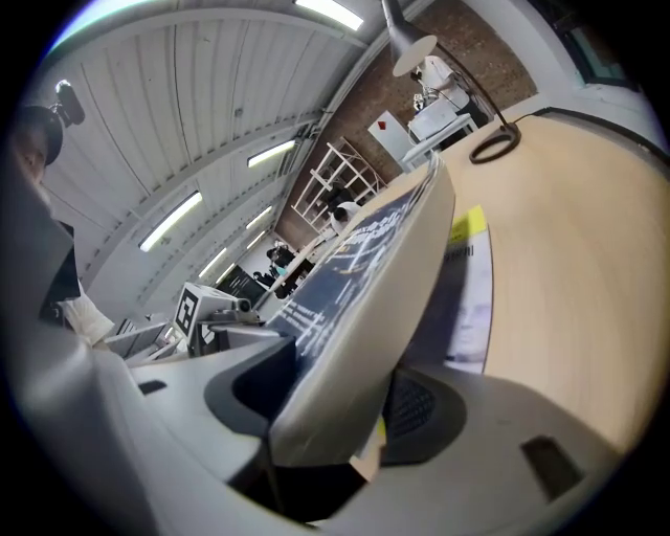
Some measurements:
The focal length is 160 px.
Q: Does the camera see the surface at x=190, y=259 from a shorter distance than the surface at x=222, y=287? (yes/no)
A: Yes.
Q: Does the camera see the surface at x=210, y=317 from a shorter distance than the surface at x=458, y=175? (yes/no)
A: Yes.
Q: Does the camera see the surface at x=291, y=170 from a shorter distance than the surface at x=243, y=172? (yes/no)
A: No.
